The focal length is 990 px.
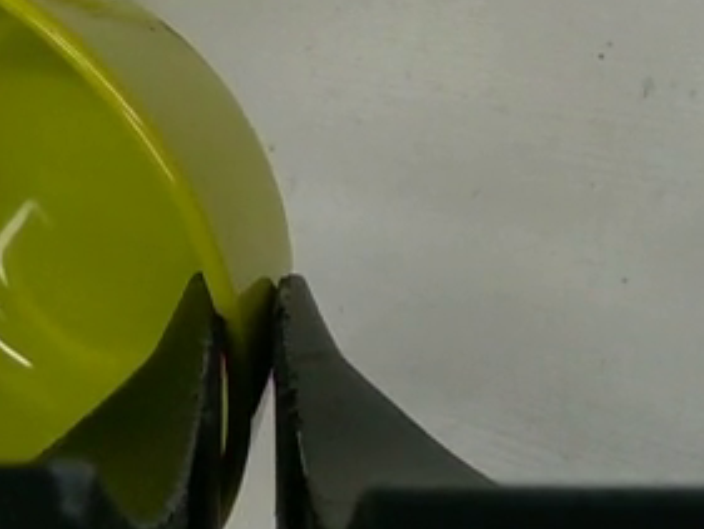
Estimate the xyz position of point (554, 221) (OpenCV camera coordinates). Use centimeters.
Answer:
(7.3, -1.6, 36.6)

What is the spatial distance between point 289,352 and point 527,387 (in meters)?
0.269

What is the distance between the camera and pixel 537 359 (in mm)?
369

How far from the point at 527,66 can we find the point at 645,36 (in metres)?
0.043

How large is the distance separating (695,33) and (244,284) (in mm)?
265

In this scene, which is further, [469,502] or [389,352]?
[389,352]

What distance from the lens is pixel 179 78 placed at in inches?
5.46

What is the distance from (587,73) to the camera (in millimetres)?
360

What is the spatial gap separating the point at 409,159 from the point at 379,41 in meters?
0.050

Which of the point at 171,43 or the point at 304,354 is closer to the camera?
the point at 304,354

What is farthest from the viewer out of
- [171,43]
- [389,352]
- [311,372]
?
[389,352]

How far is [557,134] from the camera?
1.196 feet

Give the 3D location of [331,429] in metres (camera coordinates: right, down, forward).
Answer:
(-0.002, 0.015, 0.090)

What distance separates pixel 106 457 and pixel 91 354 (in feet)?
0.374

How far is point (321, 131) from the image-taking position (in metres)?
0.404

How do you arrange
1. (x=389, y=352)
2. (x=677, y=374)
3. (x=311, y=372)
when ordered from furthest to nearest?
(x=389, y=352), (x=677, y=374), (x=311, y=372)

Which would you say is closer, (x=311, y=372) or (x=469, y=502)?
(x=469, y=502)

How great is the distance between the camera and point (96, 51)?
0.389 feet

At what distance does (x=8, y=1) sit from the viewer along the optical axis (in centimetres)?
11.8

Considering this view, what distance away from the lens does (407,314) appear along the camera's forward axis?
38.9 cm

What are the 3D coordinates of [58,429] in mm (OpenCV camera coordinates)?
(-57, 32, 190)

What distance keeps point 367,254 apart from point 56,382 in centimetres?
21.4

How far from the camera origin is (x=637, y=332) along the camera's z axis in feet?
1.164
